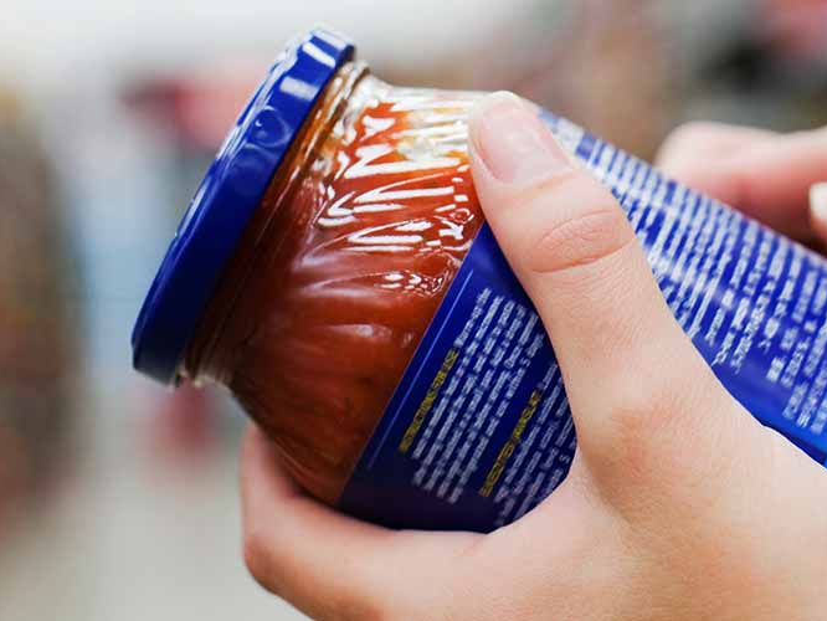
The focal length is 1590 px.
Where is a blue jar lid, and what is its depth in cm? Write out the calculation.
Pixel: (230, 200)
Endpoints: (139, 368), (323, 31)
Apparent size = sqrt((323 - 139)^2 + (368 - 31)^2) = 384 px
True size ≈ 6.7 cm
Depth = focal length * true size / apparent size = 1590 * 6.7 / 384 = 27.7 cm
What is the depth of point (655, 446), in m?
0.247
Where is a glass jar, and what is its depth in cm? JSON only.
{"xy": [453, 333], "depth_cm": 26.5}
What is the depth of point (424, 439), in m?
0.271
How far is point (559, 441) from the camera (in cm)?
27.5
